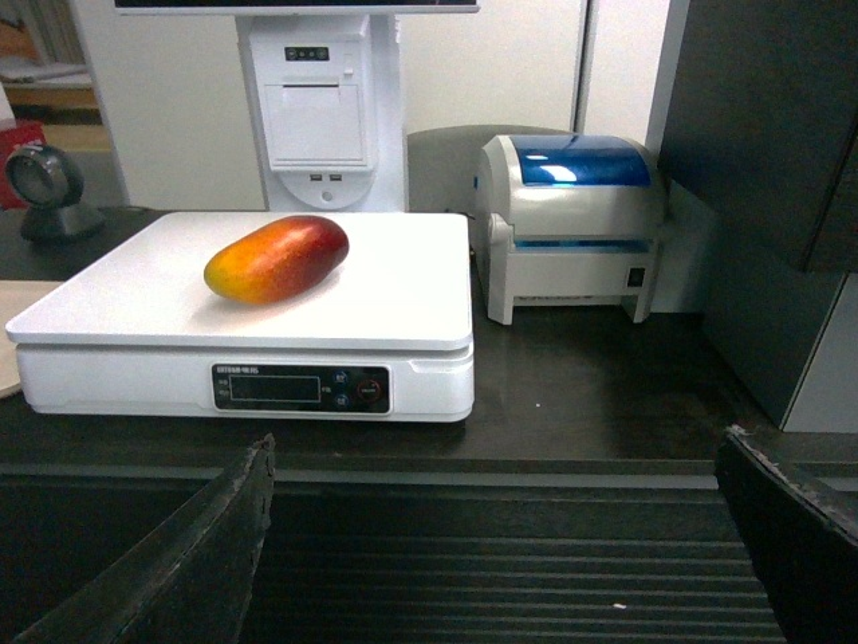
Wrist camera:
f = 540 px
Report the distance the white-and-blue printer at x=570, y=222 lies ahead of the fingertips along the gripper's heading.
1) 24.9 in
2) 16.7 in
Answer: 2)
The white-and-blue printer at x=570, y=222 is on the left or the right of the end effector?
1) right
2) left
Answer: 1)
